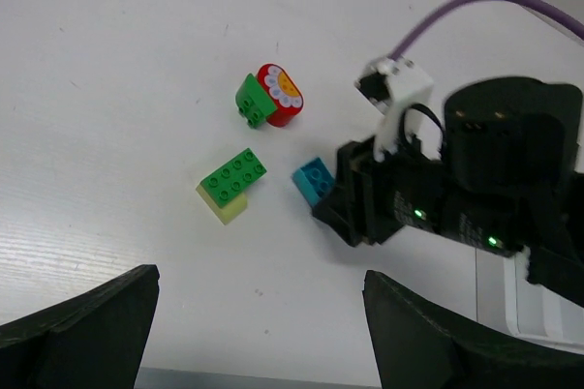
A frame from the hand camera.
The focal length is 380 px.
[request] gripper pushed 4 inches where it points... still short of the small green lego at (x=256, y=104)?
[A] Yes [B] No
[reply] A
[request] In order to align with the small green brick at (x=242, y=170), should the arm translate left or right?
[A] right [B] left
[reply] B
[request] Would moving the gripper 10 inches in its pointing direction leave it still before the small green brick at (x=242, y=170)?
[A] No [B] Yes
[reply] A
